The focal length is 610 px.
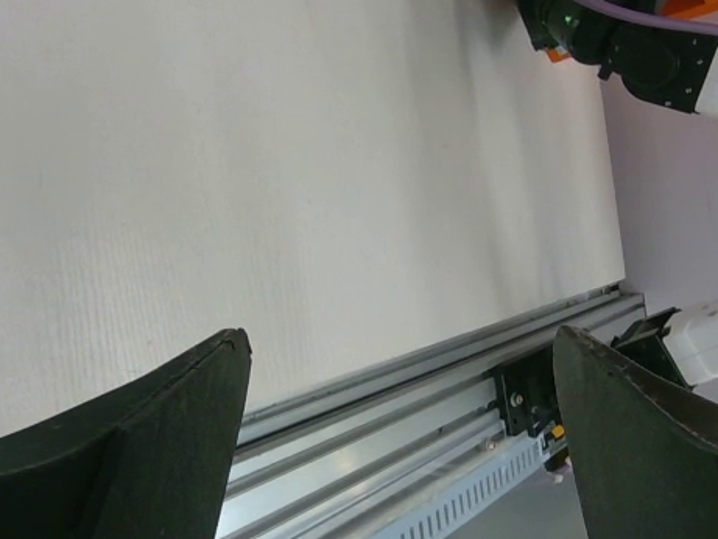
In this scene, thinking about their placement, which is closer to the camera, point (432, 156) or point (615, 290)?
point (432, 156)

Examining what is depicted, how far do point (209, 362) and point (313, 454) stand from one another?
32.0 centimetres

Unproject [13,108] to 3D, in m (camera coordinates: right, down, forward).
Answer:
(-0.167, -0.078, 0.302)

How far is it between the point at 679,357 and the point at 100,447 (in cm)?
53.9

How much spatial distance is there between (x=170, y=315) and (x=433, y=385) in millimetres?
247

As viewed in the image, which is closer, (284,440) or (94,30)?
(94,30)

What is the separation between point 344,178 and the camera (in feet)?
1.505

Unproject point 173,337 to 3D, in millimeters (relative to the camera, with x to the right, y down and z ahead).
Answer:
(-105, 39, 353)

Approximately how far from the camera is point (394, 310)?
1.602 ft

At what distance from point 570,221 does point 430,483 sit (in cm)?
37.7

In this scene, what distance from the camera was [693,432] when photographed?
0.080 m

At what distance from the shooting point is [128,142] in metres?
0.342

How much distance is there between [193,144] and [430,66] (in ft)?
0.860

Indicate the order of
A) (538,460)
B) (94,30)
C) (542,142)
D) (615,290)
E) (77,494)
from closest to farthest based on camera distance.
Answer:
1. (77,494)
2. (94,30)
3. (538,460)
4. (542,142)
5. (615,290)

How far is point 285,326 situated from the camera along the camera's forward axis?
1.345ft

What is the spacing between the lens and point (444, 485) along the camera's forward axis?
0.513 metres

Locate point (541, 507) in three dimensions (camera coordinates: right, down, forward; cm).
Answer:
(19.3, 25.1, 63.1)

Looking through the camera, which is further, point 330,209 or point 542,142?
point 542,142

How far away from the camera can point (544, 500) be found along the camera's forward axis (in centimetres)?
63.4

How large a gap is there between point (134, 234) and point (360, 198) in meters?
0.181

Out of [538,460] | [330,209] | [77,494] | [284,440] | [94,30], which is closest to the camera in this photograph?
[77,494]

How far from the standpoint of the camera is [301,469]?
412 millimetres

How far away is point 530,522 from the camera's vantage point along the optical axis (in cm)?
61.4
